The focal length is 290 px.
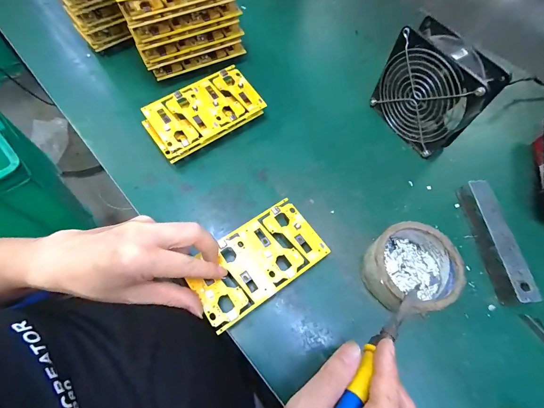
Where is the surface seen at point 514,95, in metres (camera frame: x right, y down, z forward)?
(0.373, -0.168, 0.443)

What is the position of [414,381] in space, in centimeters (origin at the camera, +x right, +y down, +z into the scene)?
(13.5, 16.9, 27.2)

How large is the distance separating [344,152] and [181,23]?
27.4cm

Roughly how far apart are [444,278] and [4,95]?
6.260 feet

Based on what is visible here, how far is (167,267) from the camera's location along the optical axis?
237 mm

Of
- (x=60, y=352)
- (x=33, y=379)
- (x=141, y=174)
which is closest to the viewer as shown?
(x=33, y=379)

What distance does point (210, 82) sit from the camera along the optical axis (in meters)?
0.384

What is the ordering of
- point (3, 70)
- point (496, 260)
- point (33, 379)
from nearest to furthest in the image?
point (33, 379) → point (496, 260) → point (3, 70)

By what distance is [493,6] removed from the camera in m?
1.762

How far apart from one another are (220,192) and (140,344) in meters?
0.191

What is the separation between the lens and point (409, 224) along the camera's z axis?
0.296 meters

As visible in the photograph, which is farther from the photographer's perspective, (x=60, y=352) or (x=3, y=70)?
(x=3, y=70)

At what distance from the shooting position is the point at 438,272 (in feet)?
1.006

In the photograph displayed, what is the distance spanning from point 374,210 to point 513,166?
0.206m

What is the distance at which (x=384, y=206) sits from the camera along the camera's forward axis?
1.162ft

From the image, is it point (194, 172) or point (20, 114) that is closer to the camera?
point (194, 172)

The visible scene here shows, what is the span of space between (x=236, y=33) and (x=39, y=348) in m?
0.426

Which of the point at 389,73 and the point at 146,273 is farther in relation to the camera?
the point at 389,73

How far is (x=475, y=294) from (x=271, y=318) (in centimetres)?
22.2

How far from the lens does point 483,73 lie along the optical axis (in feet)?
0.999

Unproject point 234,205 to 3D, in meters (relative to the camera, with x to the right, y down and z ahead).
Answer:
(-0.046, 0.001, 0.349)

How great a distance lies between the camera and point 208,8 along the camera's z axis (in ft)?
1.226

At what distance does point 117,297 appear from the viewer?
245mm
